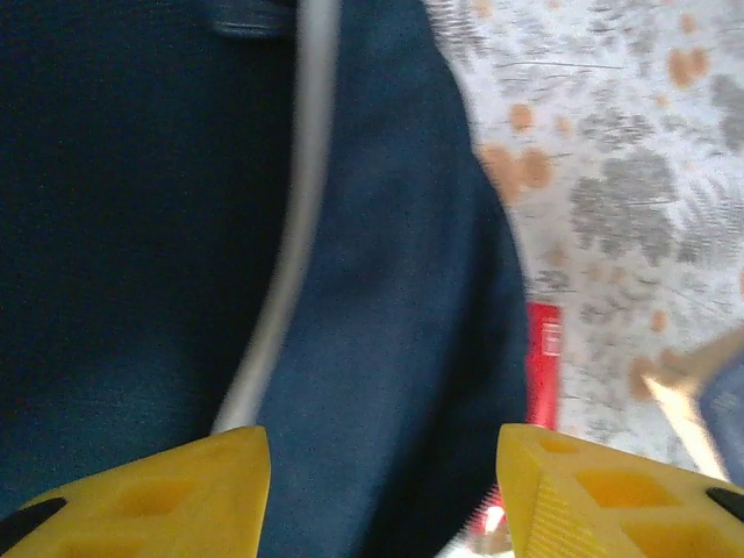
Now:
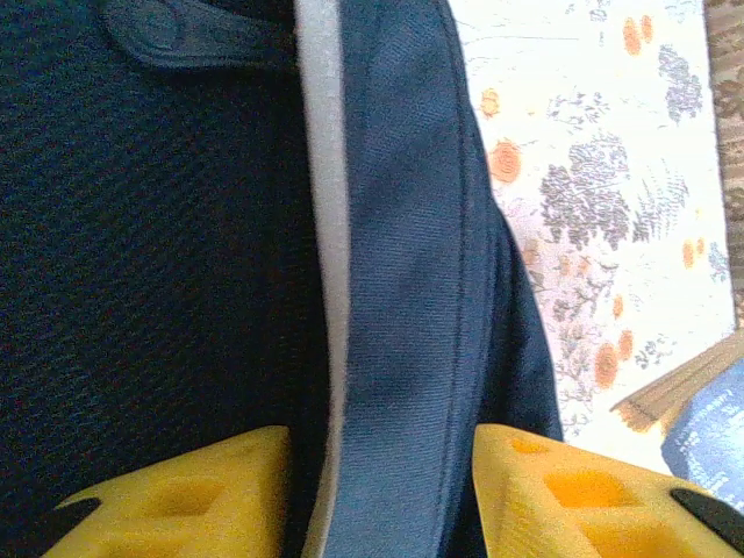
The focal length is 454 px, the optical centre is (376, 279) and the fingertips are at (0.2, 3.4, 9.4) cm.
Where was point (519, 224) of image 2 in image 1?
[544, 227]
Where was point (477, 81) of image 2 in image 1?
[507, 99]
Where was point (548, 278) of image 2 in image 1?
[574, 280]
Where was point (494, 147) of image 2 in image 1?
[523, 155]
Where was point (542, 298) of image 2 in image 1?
[567, 298]
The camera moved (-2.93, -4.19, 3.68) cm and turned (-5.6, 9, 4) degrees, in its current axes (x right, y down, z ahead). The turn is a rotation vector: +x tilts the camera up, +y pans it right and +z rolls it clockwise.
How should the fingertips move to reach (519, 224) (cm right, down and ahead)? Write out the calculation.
In image 1: (544, 227)
Lens distortion: small
Without the rotation = (544, 227) rotated by (5.6, -9, -4) degrees = (464, 176)
Parallax in x = 464 - 519 = -55 px
Pixels from centre = 464 - 376 = 88 px
Depth = (focal length * move right - pixels from centre * move ahead) / parallax = (454 * (-2.93) - 88 * 3.68) / (-55) = (-1330.22 - 323.84) / (-55) = -1654.06 / (-55) = 30.1 cm
Right of the camera = (x - centre x) * depth / focal length = (519 - 376) * 30.1 / 454 = 9.5 cm
Down from the camera = (y - centre y) * depth / focal length = (224 - 279) * 30.1 / 454 = -3.6 cm
Offset = (right, down, depth) - fingertips = (9.5, -3.6, 30.1) - (0.2, 3.4, 9.4) = (9.3, -7.0, 20.7) cm
Would the fingertips close on that exact spot? no
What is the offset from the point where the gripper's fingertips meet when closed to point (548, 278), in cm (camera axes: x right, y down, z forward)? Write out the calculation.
In image 1: (574, 280)
Lens distortion: small
Without the rotation = (574, 280) rotated by (5.6, -9, -4) degrees = (493, 226)
Parallax in x = 493 - 548 = -55 px
Pixels from centre = 493 - 376 = 117 px
Depth = (focal length * move right - pixels from centre * move ahead) / parallax = (454 * (-2.93) - 117 * 3.68) / (-55) = (-1330.22 - 430.56) / (-55) = -1760.78 / (-55) = 32.0 cm
Right of the camera = (x - centre x) * depth / focal length = (548 - 376) * 32.0 / 454 = 12.1 cm
Down from the camera = (y - centre y) * depth / focal length = (278 - 279) * 32.0 / 454 = -0.1 cm
Offset = (right, down, depth) - fingertips = (12.1, -0.1, 32.0) - (0.2, 3.4, 9.4) = (11.9, -3.5, 22.6) cm
Would the fingertips close on that exact spot? no
